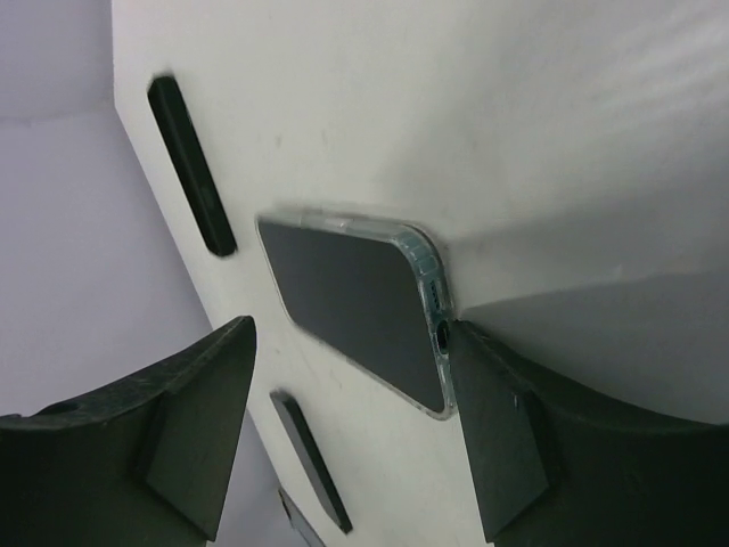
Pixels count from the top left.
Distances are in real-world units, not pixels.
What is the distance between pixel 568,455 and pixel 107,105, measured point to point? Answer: 82.5cm
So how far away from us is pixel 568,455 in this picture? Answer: 6.8cm
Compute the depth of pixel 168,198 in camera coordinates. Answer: 60.0cm
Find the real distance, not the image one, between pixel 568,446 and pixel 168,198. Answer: 61.9cm
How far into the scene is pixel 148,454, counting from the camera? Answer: 7.5cm
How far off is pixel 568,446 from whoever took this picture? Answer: 6.8cm
